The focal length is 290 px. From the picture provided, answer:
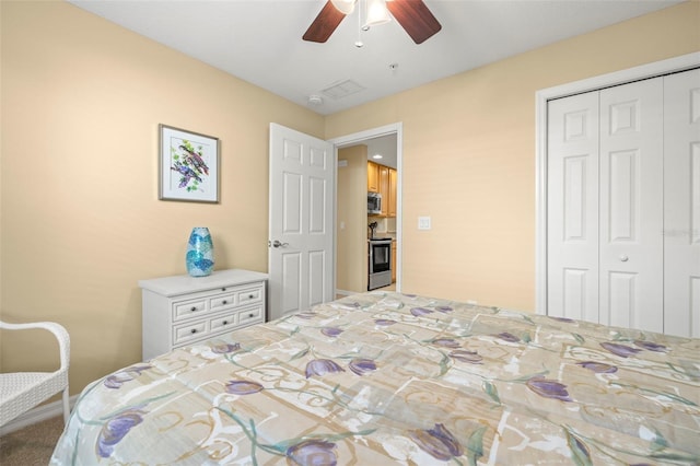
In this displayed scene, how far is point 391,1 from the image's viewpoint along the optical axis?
4.97 feet

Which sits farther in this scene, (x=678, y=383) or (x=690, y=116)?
(x=690, y=116)

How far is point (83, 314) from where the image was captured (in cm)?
190

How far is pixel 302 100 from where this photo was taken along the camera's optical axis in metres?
3.22

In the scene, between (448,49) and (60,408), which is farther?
(448,49)

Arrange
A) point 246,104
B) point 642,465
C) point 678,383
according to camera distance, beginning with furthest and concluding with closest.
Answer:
1. point 246,104
2. point 678,383
3. point 642,465

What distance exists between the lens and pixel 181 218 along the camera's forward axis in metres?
2.36

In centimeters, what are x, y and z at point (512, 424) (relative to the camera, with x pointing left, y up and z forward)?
(-33, -39, 59)

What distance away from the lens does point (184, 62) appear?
2375 mm

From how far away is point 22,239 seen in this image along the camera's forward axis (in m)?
1.68

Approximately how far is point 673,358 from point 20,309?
2.99 meters

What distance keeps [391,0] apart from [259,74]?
5.27ft

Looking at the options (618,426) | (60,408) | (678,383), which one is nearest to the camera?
(618,426)

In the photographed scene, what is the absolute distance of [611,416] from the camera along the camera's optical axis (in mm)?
626

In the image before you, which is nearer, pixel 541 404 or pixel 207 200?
pixel 541 404

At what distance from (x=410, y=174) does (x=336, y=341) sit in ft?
7.41

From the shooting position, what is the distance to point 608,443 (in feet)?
1.79

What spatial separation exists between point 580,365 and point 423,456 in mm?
658

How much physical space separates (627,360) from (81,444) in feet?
4.77

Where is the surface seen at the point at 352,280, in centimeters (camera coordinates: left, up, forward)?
(-5, -80, 490)

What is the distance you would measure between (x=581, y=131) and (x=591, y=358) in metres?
1.99

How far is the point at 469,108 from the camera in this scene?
263 cm

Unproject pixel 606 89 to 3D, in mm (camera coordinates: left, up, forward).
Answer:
(-1854, 1040, 2119)
